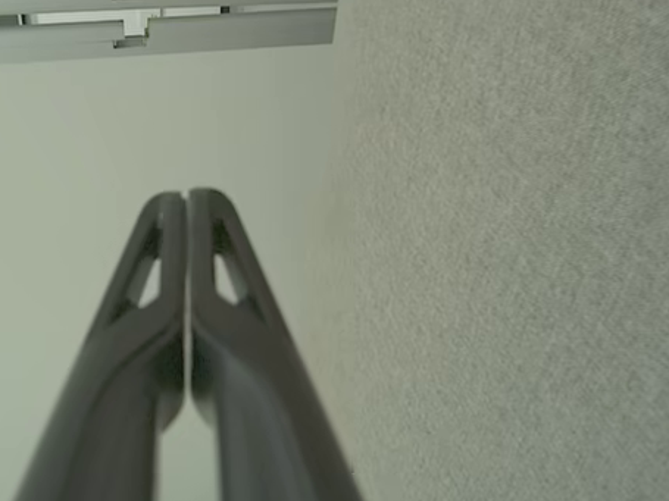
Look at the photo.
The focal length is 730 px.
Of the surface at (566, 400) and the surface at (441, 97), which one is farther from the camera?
Between the surface at (566, 400) and the surface at (441, 97), the one that lies farther from the camera is the surface at (441, 97).
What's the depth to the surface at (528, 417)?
In camera coordinates, the surface at (528, 417) has a depth of 25.6 cm.
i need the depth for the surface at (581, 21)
Measured from the camera, the surface at (581, 21) is 20.8 cm away.
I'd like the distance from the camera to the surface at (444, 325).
In this image, the depth of the surface at (444, 325) is roughly 30.4 cm.
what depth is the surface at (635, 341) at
Relative to the camera, the surface at (635, 341) sits at a depth of 20.7 cm.
